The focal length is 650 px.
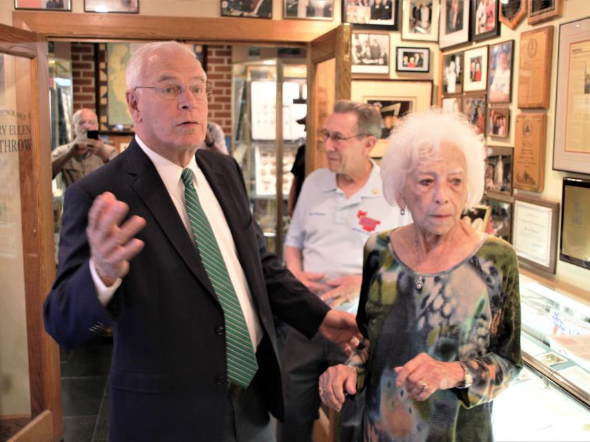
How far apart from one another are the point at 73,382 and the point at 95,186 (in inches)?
137

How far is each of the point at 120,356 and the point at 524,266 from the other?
7.90 feet

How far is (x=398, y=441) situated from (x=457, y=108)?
301 centimetres

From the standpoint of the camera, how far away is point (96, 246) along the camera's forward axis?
1362mm

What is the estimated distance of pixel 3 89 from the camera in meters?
3.28

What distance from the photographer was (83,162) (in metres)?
5.18

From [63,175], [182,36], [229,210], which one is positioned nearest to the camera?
[229,210]

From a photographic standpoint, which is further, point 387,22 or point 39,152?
point 387,22

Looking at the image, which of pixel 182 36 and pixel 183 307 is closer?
pixel 183 307

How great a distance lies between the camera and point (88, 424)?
159 inches

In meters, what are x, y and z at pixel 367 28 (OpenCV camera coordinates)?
(0.49, -1.31, 4.38)

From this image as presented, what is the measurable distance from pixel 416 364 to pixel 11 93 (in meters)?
2.69

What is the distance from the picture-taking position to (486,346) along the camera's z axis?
1647 millimetres

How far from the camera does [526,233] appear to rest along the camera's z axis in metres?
3.41

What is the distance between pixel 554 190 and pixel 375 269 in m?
1.80

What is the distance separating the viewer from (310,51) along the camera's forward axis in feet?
13.3

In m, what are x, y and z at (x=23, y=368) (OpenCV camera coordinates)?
(-1.48, 0.81, 3.56)

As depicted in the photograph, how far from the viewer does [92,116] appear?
4835 millimetres

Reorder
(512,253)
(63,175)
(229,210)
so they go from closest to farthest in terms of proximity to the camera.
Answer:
(512,253)
(229,210)
(63,175)

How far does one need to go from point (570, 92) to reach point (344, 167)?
1.11 m

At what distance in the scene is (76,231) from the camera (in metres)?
1.63

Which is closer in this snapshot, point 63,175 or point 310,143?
point 310,143

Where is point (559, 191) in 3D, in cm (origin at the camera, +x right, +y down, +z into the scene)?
(130, -14, 314)
